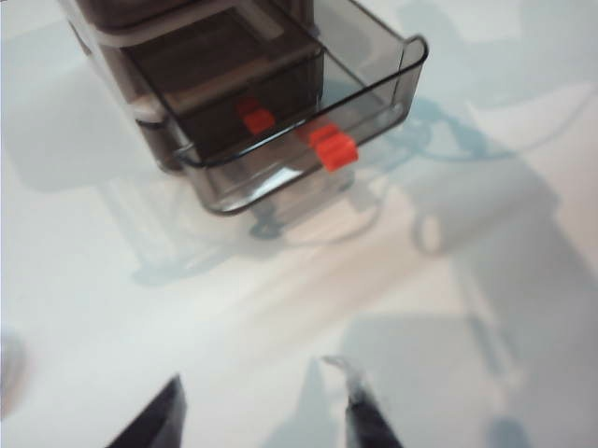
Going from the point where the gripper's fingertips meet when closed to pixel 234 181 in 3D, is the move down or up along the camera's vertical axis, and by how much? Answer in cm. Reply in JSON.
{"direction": "up", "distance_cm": 5.8}

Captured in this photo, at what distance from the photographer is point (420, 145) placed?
0.299 meters

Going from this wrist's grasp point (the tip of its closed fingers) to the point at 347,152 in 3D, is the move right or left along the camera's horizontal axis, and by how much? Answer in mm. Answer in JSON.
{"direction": "right", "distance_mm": 27}

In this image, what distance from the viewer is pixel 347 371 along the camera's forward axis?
0.218m

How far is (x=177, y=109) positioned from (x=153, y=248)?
86mm

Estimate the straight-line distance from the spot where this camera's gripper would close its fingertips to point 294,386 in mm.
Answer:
128

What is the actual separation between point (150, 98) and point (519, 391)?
25.3 cm

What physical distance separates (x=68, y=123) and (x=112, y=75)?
0.371 feet

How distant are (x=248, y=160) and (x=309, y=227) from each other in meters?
0.087

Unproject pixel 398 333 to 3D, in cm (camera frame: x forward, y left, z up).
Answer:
(22.8, -4.9, -5.8)

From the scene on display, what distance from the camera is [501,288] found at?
0.240 m

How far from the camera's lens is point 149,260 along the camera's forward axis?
25.6 centimetres

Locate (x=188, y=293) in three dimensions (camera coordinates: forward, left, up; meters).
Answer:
(0.244, 0.068, -0.039)

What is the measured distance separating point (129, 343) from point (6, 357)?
66mm

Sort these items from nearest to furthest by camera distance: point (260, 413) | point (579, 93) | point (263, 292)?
1. point (260, 413)
2. point (263, 292)
3. point (579, 93)

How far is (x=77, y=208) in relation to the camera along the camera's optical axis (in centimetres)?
27.7

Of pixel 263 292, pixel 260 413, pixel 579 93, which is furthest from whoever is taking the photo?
pixel 579 93

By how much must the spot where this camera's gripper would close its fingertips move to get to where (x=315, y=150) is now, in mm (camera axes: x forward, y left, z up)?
(105, -13, 73)

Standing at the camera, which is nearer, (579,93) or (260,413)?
(260,413)

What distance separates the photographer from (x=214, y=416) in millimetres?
210

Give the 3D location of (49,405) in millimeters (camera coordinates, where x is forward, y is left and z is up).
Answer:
(214, 130, -91)

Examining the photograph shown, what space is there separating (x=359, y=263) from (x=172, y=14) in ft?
0.547

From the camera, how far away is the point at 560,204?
10.57 inches

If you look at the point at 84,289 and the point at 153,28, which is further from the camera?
the point at 84,289

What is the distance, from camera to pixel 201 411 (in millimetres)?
211

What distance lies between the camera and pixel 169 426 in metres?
0.084

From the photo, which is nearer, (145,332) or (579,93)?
(145,332)
